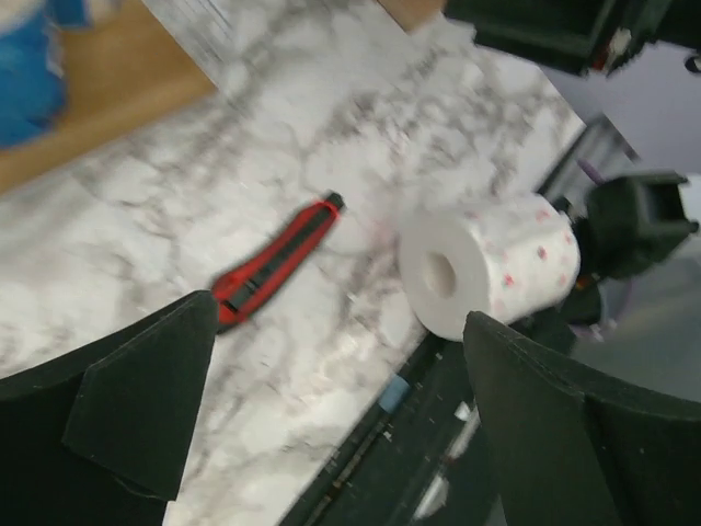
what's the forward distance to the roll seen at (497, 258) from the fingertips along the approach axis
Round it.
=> About 13 centimetres, forward only.
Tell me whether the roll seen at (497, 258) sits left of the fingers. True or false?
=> False
